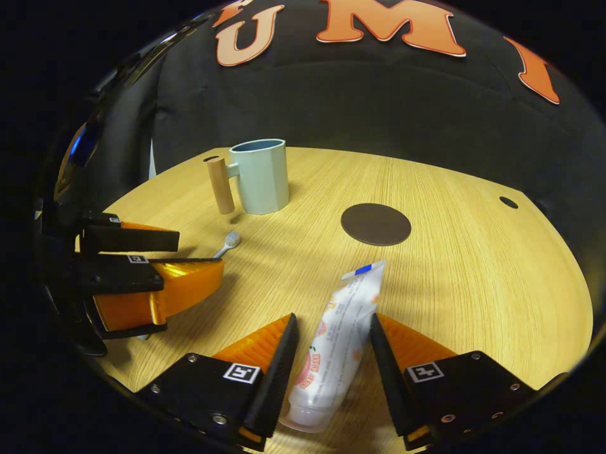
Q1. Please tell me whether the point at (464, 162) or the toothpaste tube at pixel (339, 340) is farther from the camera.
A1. point at (464, 162)

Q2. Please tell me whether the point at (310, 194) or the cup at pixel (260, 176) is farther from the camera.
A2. point at (310, 194)

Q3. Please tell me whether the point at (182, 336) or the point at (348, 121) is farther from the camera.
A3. point at (348, 121)

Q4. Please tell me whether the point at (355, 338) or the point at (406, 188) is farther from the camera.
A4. point at (406, 188)

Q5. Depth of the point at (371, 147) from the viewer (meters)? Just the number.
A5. 0.459

